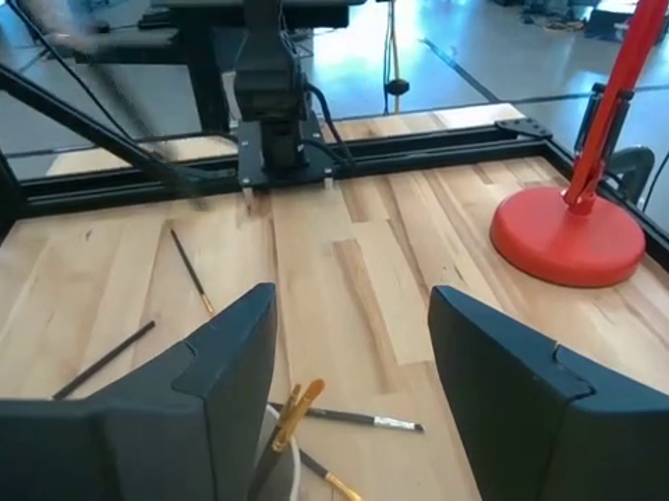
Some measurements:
How far into the scene is pixel (328, 281), counting from the camera?
Options: 46.4 cm | 94.3 cm | 191.8 cm | 22.8 cm
46.4 cm
How far is pixel (340, 42) from me, looking through this camera?
Options: 695.1 cm | 392.0 cm
392.0 cm
Could you estimate how far pixel (285, 304) is from the camera?
Options: 70.3 cm | 17.5 cm | 44.3 cm | 27.9 cm
44.3 cm
What's the range from the camera to pixel (541, 42)?
Options: 383.0 cm | 223.4 cm | 130.3 cm
383.0 cm
Let me know how far beyond pixel (494, 320) pixel (294, 345) sits along the viewing direction.
Options: 69.7 cm | 103.4 cm | 47.0 cm | 31.7 cm
31.7 cm
What's the depth to pixel (595, 226)?
Options: 72.3 cm | 47.8 cm | 165.5 cm | 109.4 cm
47.8 cm
What distance is there between pixel (328, 281) and pixel (340, 42)?
Options: 807.0 cm | 92.2 cm | 190.0 cm | 391.6 cm
391.6 cm
